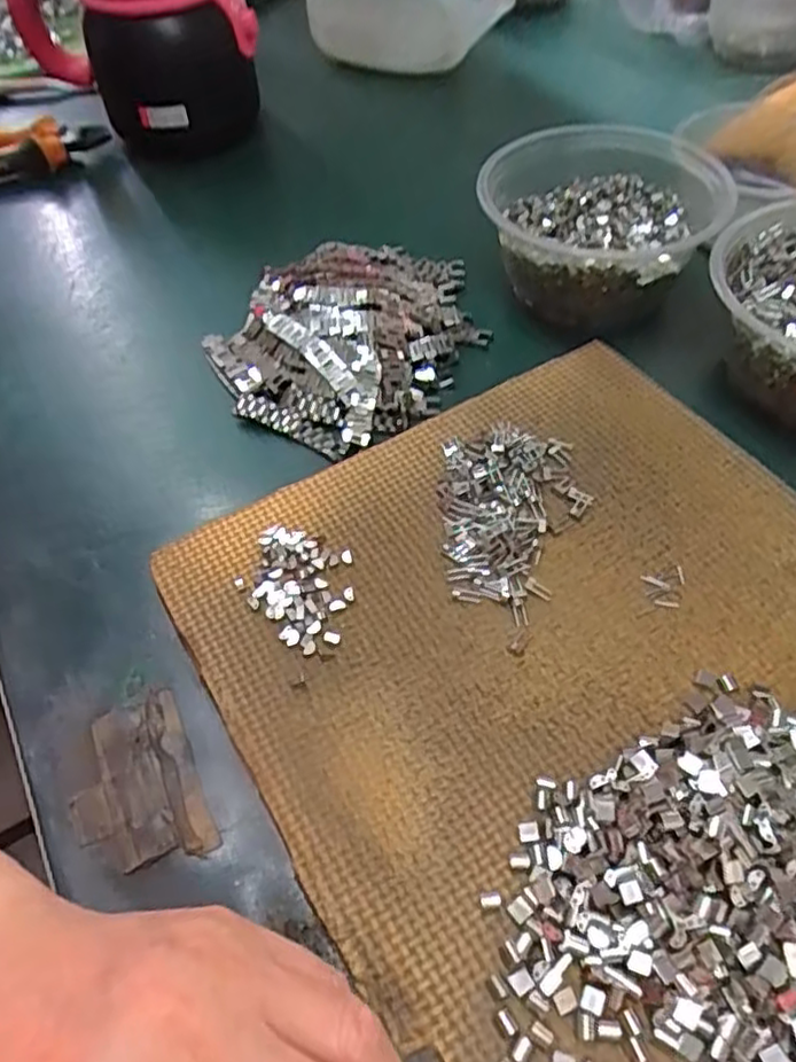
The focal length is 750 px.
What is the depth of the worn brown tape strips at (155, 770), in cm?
27.9
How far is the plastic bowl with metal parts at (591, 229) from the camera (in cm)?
43.7
